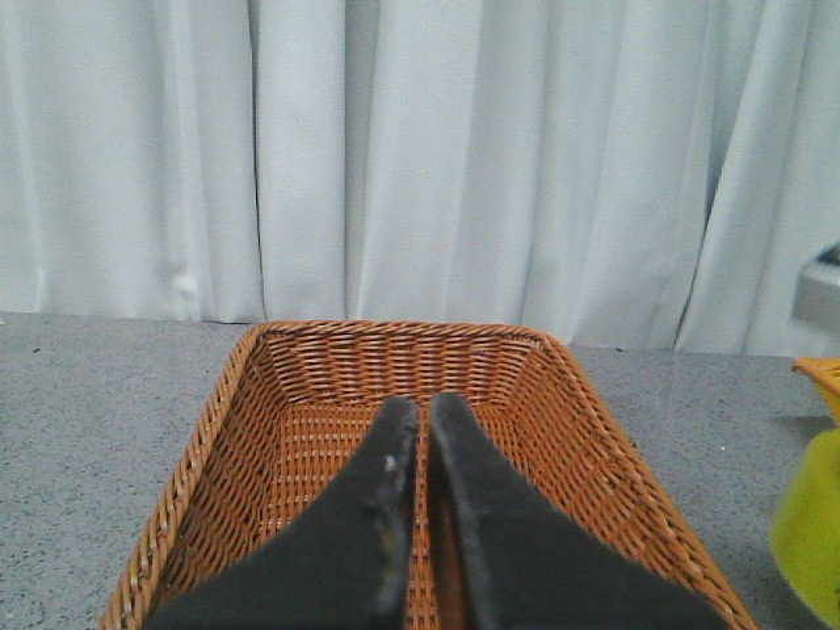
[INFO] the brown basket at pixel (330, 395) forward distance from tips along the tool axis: 34.2 cm
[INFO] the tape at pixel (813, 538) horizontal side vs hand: Right
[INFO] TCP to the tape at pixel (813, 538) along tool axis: 13.5 cm
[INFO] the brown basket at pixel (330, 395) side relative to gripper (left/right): Left
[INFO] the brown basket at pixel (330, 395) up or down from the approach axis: Down
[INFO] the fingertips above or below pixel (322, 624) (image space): Above
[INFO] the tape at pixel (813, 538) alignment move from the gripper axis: Right: 17.8 cm / down: 13.5 cm
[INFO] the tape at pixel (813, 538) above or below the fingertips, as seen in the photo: Below
